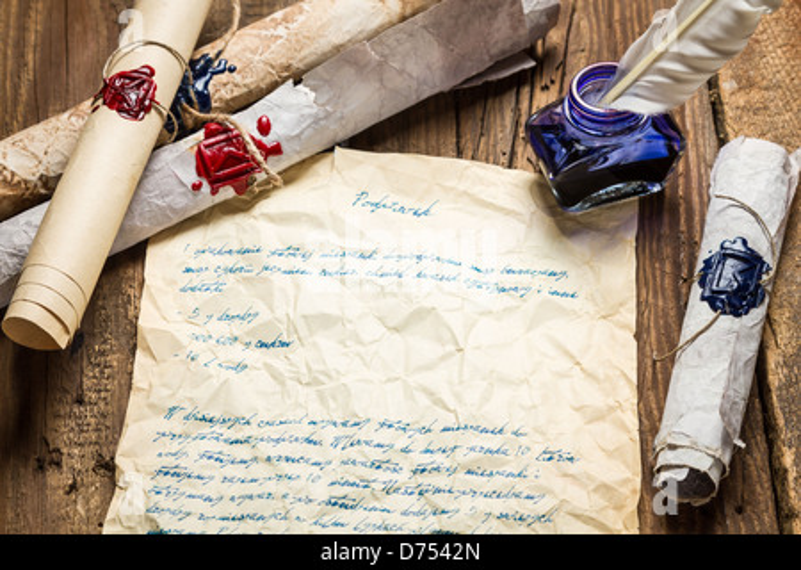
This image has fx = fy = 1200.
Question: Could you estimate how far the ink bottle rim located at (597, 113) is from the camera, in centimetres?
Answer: approx. 47.2 centimetres

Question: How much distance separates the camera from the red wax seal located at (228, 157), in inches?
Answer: approx. 19.9 inches

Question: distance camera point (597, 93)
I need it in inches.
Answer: approx. 19.2 inches

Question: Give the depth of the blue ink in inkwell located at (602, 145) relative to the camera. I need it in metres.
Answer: approx. 0.486 metres

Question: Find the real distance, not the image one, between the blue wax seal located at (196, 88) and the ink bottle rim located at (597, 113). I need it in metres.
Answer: approx. 0.169 metres

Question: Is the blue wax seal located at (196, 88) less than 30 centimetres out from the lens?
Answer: no

